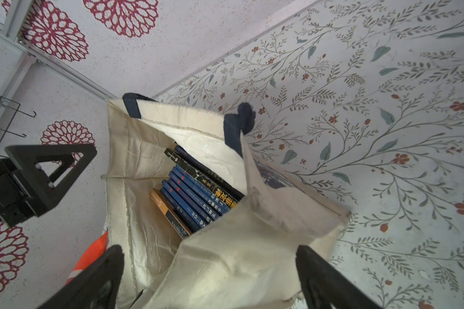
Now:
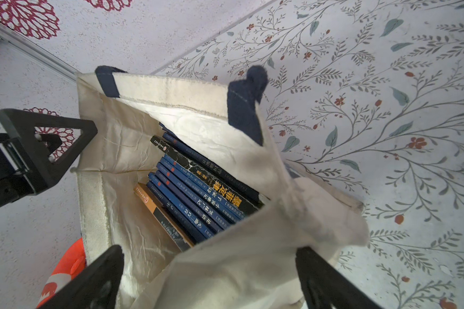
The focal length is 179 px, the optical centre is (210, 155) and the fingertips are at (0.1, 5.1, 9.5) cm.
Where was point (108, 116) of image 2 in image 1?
[131, 132]
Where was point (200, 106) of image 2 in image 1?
[204, 129]
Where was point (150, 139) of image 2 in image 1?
[164, 151]
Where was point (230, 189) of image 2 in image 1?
[229, 195]
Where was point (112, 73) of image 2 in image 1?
[136, 100]
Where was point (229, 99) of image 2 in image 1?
[225, 126]
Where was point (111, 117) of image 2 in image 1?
[133, 133]
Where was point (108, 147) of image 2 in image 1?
[130, 158]
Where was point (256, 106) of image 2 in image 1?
[241, 135]
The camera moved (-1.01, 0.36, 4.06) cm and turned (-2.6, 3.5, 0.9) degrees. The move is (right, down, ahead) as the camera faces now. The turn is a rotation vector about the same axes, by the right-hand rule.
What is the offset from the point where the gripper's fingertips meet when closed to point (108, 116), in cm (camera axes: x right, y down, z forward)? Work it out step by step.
In image 1: (131, 132)
Lens distortion: small
Without the rotation = (131, 132) rotated by (2.6, -3.5, -0.9) degrees = (117, 124)
Disparity in x = 117 − 108 = 9 px, too small to triangulate
Estimated depth ≈ 25.2 cm
Right of the camera ≈ -14.4 cm
Down from the camera ≈ -5.0 cm
Offset = (right, down, depth) − fingertips = (-14.4, -5.0, 25.2) − (0.1, 5.1, 9.5) = (-14.5, -10.1, 15.7) cm
Between the fingers? no
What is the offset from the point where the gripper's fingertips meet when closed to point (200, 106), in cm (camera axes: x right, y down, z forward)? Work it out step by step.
In image 1: (204, 129)
Lens distortion: small
Without the rotation = (204, 129) rotated by (2.6, -3.5, -0.9) degrees = (192, 121)
Disparity in y = 121 − 106 = 15 px
Pixels from centre = 121 − 155 = -34 px
Depth = (focal length × move down − pixels from centre × move ahead) / disparity = (179 × 0.36 − (-34) × 4.06) / 15 = (64.44 − (-138.04)) / 15 = 202.48 / 15 = 13.5 cm
Right of the camera ≈ -0.8 cm
Down from the camera ≈ -3.4 cm
Offset = (right, down, depth) − fingertips = (-0.8, -3.4, 13.5) − (0.1, 5.1, 9.5) = (-0.9, -8.5, 4.0) cm
Between the fingers? no
